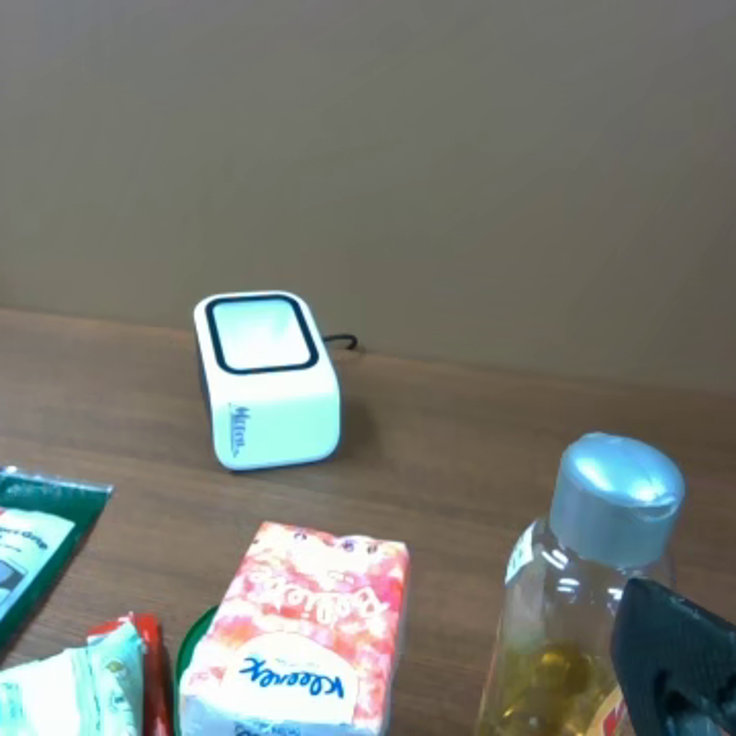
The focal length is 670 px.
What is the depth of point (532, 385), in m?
0.583
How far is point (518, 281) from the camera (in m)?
0.581
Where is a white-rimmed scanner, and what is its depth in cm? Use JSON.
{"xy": [266, 366], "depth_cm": 45.6}
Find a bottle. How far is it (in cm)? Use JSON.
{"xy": [589, 548], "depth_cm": 17.7}
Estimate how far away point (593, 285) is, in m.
0.567
